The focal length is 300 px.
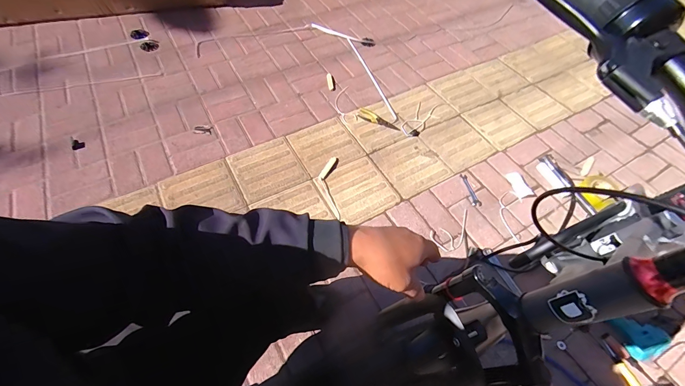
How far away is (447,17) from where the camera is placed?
67.83 inches

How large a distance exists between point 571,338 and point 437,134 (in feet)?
2.662

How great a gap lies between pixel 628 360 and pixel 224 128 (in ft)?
5.004

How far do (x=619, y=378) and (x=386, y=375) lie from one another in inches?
32.22

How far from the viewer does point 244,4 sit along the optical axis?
198.8 centimetres

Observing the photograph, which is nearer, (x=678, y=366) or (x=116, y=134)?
(x=678, y=366)

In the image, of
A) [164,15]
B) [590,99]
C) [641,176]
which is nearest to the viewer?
[641,176]

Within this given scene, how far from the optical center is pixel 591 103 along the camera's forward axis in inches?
54.66

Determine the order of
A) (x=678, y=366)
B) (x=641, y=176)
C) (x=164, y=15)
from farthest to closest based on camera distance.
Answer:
(x=164, y=15)
(x=641, y=176)
(x=678, y=366)

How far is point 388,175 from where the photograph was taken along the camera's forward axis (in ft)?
3.763

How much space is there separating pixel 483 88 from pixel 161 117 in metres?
1.473

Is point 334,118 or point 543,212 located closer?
point 543,212

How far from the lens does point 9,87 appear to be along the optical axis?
137.4 centimetres

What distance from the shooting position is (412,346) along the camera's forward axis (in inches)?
17.11

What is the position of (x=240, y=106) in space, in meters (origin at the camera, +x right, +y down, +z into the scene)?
(-0.451, -0.382, 1.340)

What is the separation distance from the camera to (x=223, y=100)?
4.521 feet

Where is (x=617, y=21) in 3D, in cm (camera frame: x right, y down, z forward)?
(20.4, -12.7, 22.5)

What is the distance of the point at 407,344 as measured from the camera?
441 millimetres

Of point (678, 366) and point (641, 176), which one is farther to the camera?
point (641, 176)

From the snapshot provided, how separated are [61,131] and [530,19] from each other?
2321 millimetres

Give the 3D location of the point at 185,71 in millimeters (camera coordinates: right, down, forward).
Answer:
(-759, -588, 1472)

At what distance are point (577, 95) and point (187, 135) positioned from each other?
1746 mm

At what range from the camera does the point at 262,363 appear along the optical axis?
79.0cm
